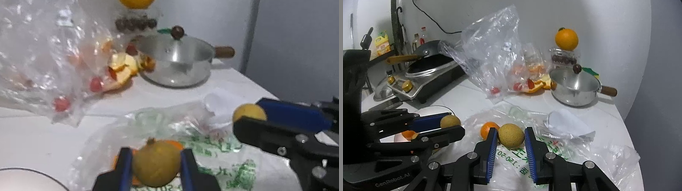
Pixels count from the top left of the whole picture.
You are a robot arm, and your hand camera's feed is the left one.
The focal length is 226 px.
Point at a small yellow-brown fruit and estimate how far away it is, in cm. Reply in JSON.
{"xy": [156, 174], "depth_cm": 10.8}
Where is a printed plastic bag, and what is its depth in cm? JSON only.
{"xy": [230, 174], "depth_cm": 25.8}
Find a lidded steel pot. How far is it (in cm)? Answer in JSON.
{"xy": [177, 62], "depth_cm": 41.2}
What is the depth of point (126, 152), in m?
0.114
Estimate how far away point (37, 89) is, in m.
0.332
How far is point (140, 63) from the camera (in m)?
0.454
